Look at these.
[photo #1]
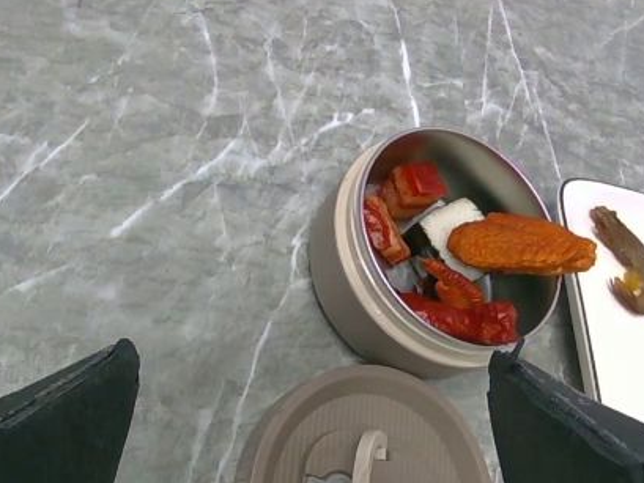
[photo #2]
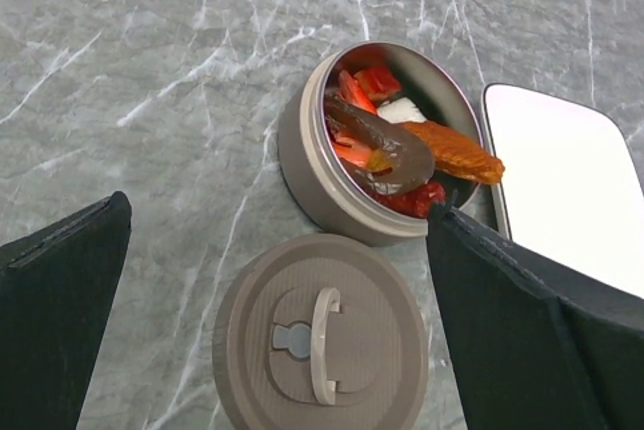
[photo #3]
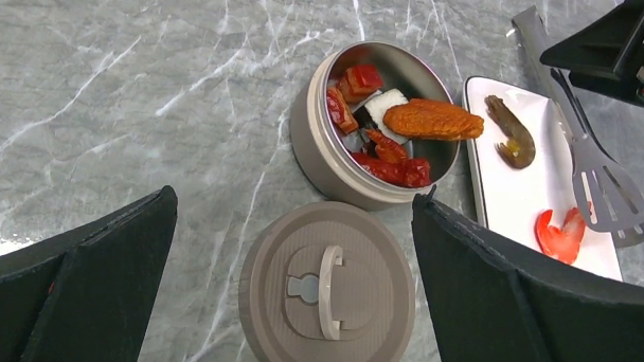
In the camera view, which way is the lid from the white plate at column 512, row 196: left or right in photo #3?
left

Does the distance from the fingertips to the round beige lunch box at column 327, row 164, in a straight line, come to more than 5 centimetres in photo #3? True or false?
true

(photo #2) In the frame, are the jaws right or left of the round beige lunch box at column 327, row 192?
left

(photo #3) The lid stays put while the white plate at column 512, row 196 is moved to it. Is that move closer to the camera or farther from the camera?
closer

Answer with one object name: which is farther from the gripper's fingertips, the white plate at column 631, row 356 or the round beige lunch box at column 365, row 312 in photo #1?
the white plate

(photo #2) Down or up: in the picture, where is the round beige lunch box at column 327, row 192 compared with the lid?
up

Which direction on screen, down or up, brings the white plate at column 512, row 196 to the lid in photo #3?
down

